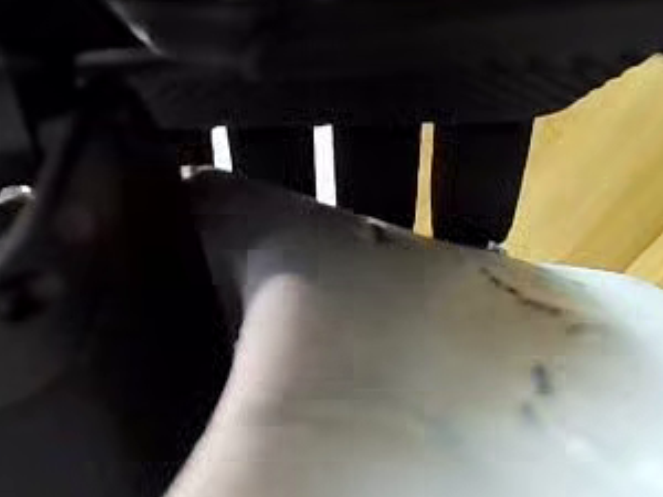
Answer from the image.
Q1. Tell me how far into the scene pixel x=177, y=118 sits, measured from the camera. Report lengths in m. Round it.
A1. 0.07 m

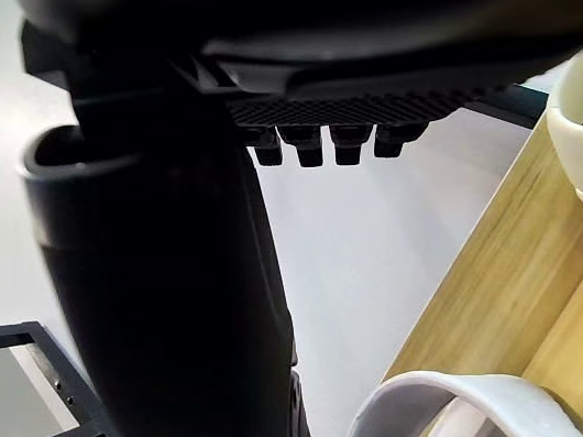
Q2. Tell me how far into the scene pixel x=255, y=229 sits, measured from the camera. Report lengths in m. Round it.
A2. 0.06 m

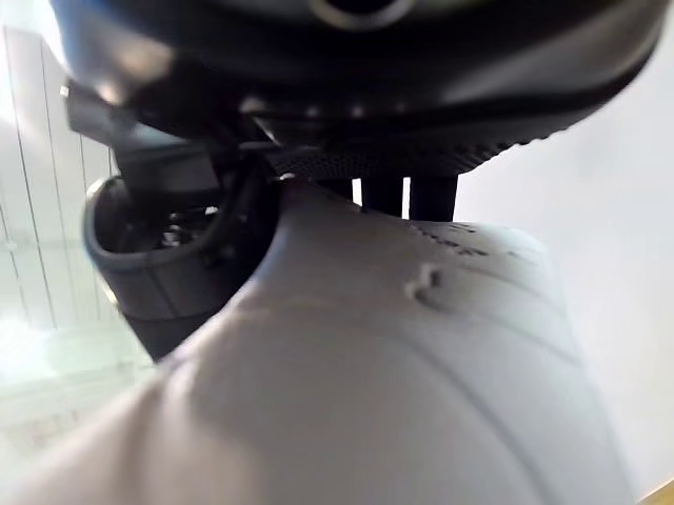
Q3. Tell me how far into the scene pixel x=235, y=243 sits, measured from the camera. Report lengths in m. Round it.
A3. 0.05 m

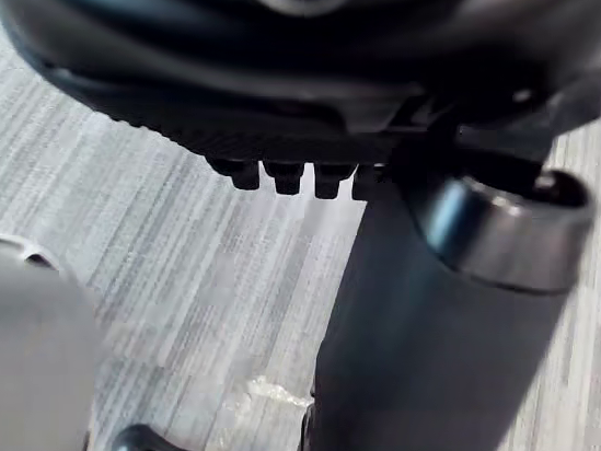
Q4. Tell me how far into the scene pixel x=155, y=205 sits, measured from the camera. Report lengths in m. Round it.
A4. 0.53 m

